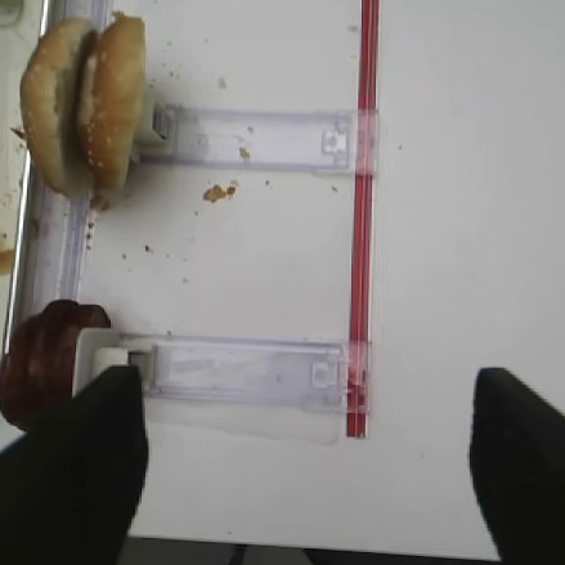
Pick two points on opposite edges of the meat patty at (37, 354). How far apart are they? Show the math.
Real size ~ 3.1 cm
Edges: (12, 341), (71, 374)
Size in the image = sqrt((71 - 12)**2 + (374 - 341)**2) = 68 px
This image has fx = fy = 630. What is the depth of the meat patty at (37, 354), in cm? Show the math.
Distance = focal length * real size / size in the image = 630 * 3.1 / 68 = 28.7 cm
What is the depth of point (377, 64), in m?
0.370
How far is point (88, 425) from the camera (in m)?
0.093
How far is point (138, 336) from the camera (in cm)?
34.7
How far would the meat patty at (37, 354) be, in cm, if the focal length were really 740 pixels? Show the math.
Distance = focal length * real size / size in the image = 740 * 3.1 / 68 = 33.7 cm
